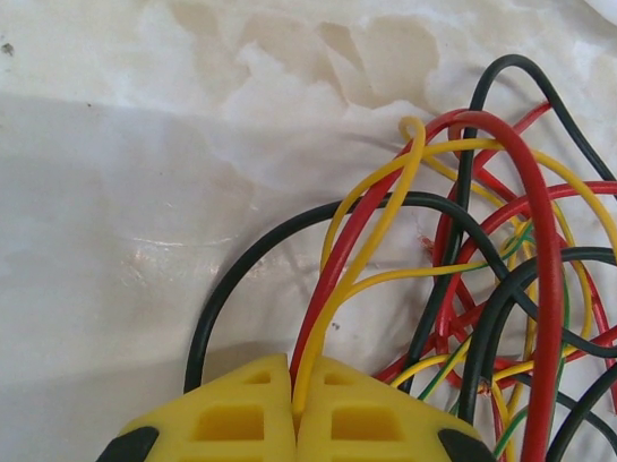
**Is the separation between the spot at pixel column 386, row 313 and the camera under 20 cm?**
Yes

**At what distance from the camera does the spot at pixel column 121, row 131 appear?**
About 8.5 cm

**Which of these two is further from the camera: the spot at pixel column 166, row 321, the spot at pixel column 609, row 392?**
The spot at pixel column 609, row 392

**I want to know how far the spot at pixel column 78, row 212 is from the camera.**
About 8.1 cm

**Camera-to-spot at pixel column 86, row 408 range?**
About 8.1 cm

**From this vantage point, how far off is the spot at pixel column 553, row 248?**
About 6.8 cm

